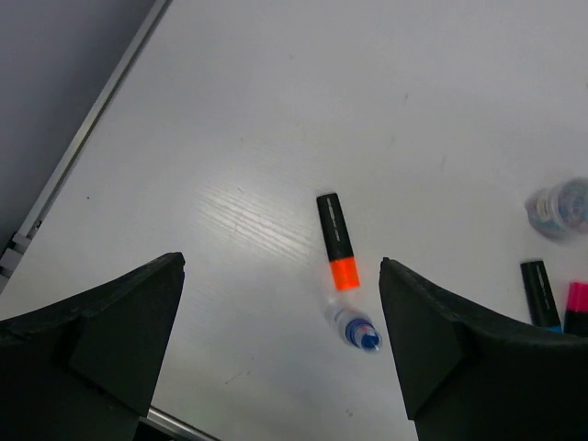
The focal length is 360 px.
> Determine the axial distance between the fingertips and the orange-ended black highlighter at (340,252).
About 13.8 cm
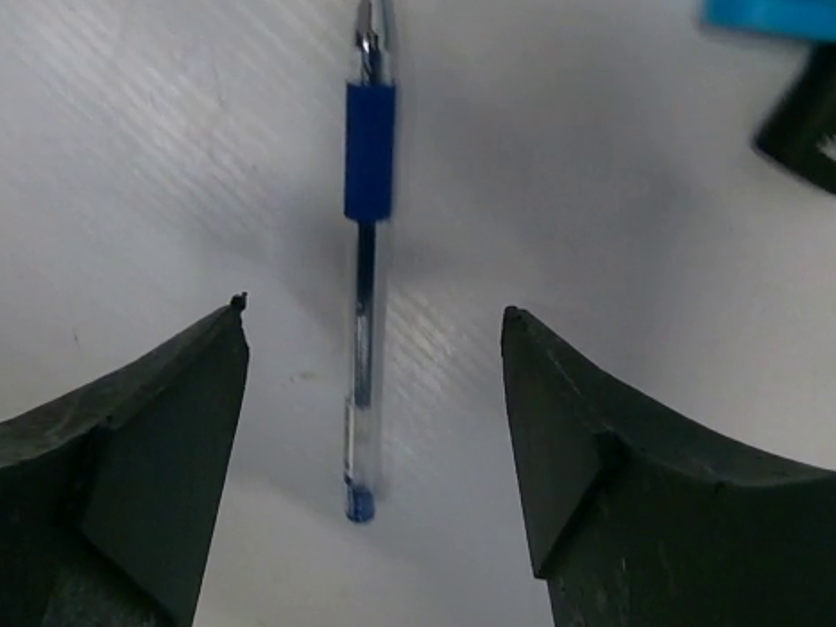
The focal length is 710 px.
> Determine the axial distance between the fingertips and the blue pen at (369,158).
About 2.5 cm
